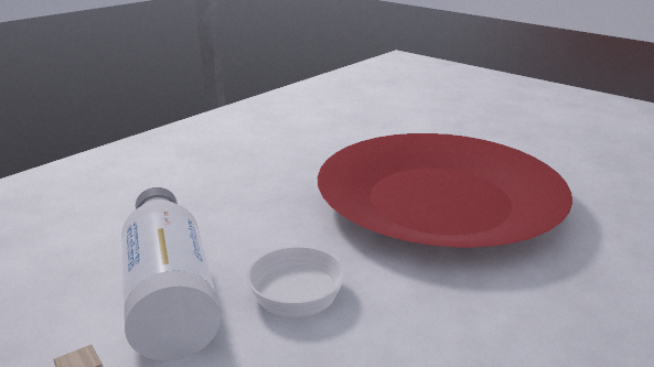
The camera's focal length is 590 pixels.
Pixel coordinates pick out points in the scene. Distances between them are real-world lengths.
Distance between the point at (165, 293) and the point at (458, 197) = 0.28m
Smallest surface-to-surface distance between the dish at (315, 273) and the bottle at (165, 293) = 0.02m
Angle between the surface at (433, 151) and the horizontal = 24°
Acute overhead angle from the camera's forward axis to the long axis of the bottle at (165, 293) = 18°
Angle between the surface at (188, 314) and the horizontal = 90°
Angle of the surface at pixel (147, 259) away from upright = 69°
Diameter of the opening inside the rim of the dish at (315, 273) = 0.06m
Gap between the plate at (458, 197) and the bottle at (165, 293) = 0.10m
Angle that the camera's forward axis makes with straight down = 63°
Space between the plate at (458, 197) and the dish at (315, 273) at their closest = 0.03m
